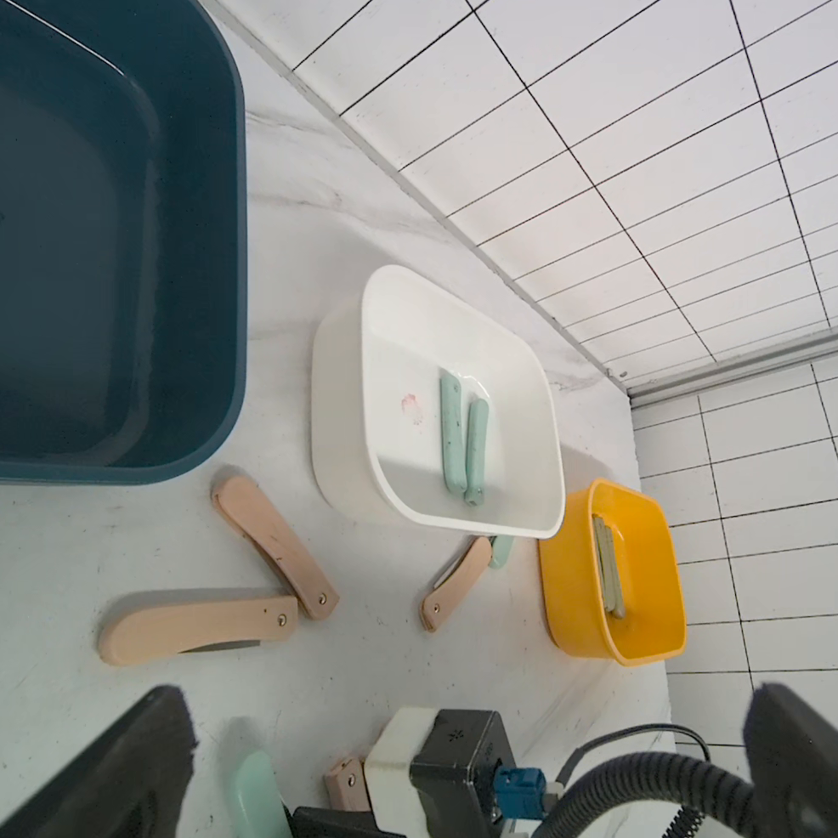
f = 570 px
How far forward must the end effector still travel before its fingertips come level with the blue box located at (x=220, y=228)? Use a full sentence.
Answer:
In the pointing direction, the distance still to close between the jaws and the blue box located at (x=220, y=228) is 23.2 centimeters.
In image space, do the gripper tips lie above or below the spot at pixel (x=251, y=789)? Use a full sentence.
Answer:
The gripper tips appear above the spot at pixel (x=251, y=789) in the photo.
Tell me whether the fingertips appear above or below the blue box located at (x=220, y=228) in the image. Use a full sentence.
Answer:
The fingertips appear below the blue box located at (x=220, y=228) in the image.
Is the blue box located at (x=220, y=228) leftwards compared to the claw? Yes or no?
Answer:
Yes.
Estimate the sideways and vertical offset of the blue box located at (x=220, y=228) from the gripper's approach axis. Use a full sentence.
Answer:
Aligning the claw with the blue box located at (x=220, y=228) in the gripper's own frame takes 11.9 centimeters to the left and 2.3 centimeters up.
